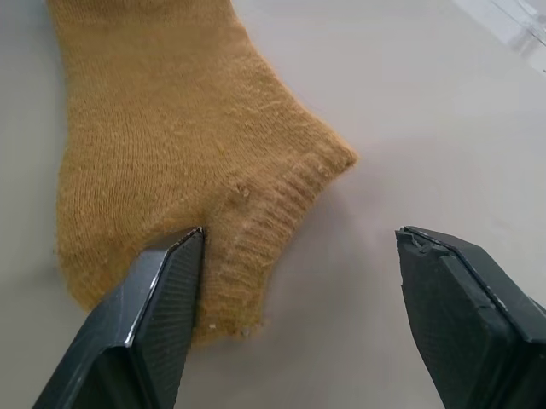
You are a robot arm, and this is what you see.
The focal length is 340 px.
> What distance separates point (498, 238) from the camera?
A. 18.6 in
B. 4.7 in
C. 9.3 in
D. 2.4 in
B.
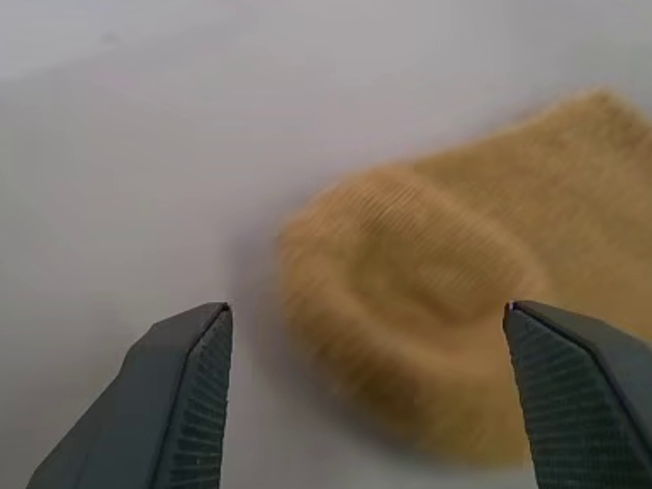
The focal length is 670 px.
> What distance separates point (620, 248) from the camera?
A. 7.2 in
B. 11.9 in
A.
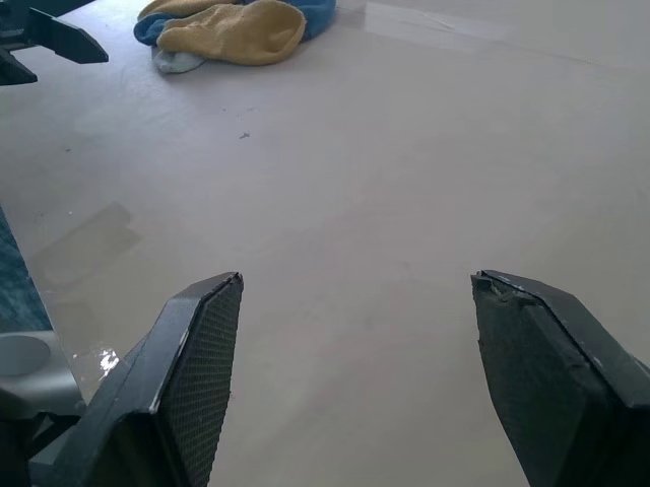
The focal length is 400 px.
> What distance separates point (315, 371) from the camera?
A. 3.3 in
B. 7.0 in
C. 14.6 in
B.
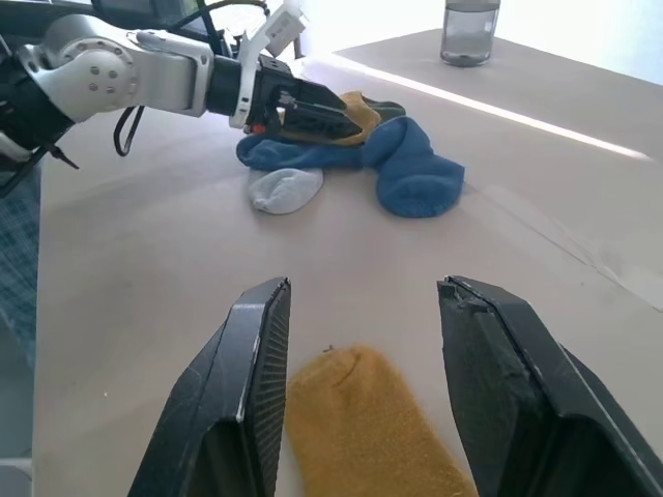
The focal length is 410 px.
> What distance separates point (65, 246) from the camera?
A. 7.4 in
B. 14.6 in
B.
